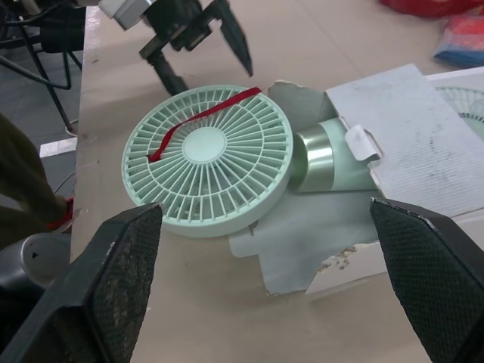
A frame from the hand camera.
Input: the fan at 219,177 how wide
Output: Around 13.0 cm
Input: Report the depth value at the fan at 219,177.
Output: Around 21.2 cm
